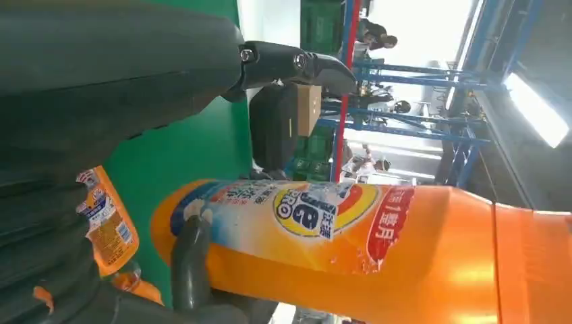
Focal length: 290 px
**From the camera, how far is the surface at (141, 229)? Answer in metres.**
approximately 0.500 metres

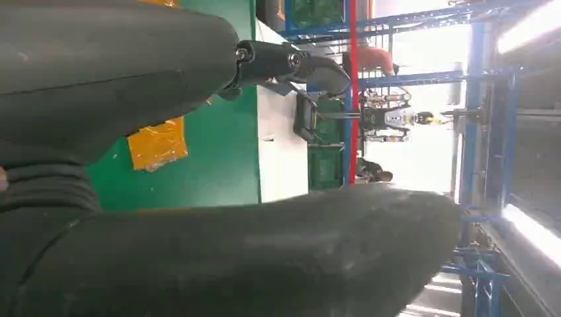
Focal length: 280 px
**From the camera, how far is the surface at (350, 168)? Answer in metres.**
approximately 2.272 metres

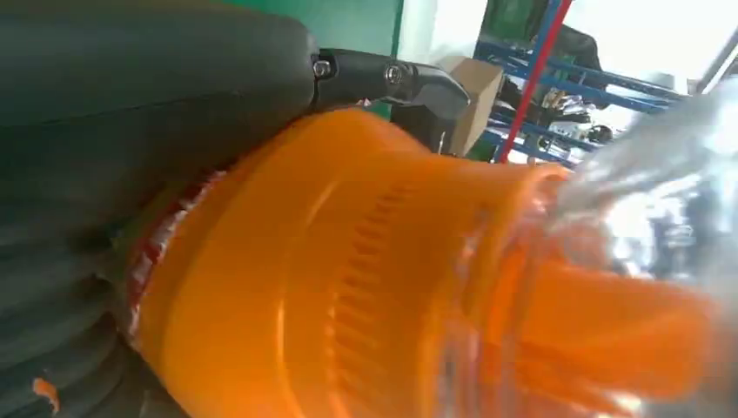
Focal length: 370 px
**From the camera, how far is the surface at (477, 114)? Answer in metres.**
approximately 0.990 metres

